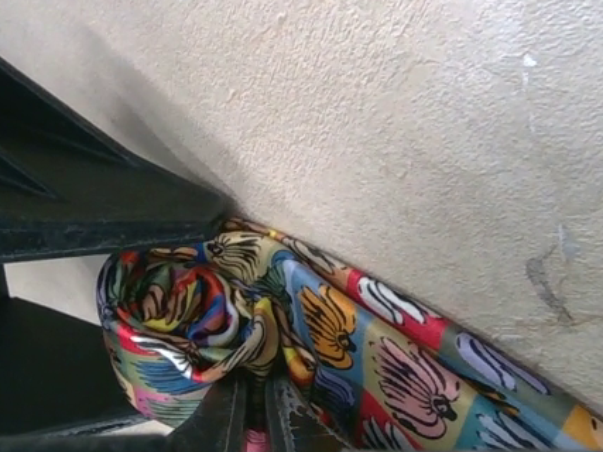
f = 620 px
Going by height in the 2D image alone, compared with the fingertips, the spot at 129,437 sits lower.
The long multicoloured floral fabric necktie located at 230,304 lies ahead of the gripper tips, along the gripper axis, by 7 mm.
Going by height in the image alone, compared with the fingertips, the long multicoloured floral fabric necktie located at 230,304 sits higher.
